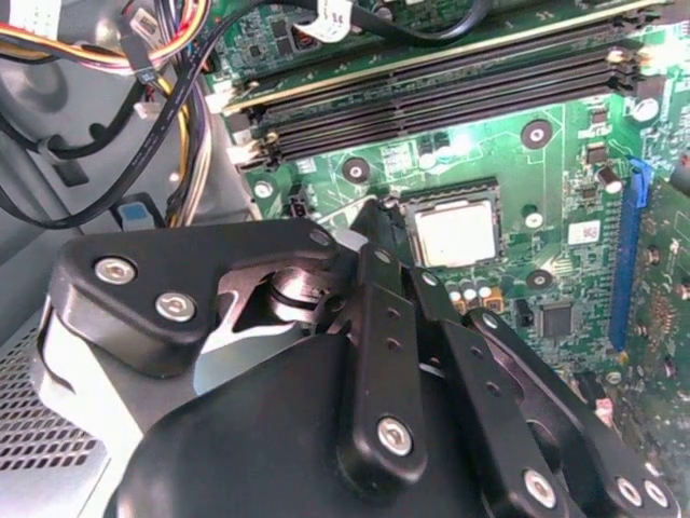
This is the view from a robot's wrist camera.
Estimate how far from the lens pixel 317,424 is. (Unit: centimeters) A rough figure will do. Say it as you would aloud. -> Seven centimetres
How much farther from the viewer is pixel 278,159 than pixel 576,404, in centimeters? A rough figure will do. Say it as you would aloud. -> Eight centimetres
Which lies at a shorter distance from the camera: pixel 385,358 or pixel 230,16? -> Pixel 385,358
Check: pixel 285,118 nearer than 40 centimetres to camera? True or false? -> True
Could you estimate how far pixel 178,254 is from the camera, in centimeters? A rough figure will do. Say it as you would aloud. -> Eight centimetres
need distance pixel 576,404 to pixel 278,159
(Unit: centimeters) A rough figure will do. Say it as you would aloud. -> Fourteen centimetres
